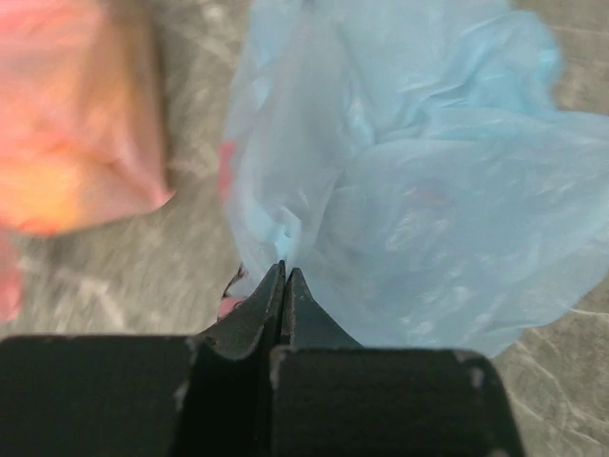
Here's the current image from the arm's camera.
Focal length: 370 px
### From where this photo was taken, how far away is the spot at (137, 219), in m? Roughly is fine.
0.32m.

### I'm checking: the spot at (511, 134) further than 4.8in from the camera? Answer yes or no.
Yes.

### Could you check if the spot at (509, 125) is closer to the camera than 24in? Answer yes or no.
Yes.

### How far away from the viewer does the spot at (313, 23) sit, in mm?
254mm.

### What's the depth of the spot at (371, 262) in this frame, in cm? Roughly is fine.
26cm.

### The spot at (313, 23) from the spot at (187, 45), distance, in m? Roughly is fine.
0.14m.

